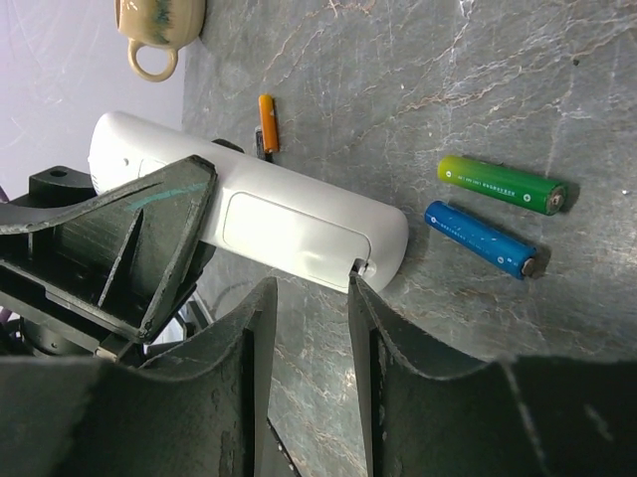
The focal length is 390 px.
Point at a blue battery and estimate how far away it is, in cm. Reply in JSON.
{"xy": [499, 248], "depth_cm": 12.3}
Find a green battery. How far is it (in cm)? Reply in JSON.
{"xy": [533, 193], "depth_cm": 11.2}
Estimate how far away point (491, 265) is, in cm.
13.6
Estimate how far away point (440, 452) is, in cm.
5.4
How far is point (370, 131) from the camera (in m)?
0.192
